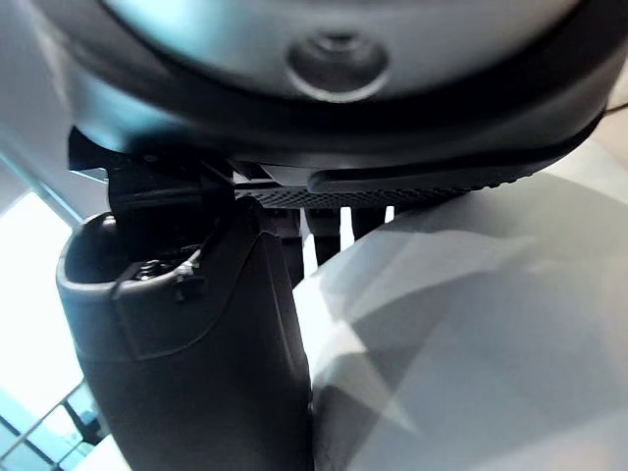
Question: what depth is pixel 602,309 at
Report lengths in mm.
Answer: 71 mm.

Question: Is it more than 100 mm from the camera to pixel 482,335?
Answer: No.

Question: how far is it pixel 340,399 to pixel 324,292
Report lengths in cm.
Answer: 3.7 cm.

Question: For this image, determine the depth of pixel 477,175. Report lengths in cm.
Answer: 7.0 cm.

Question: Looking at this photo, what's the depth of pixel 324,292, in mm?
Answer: 109 mm.

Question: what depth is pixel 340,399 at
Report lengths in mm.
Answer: 81 mm.

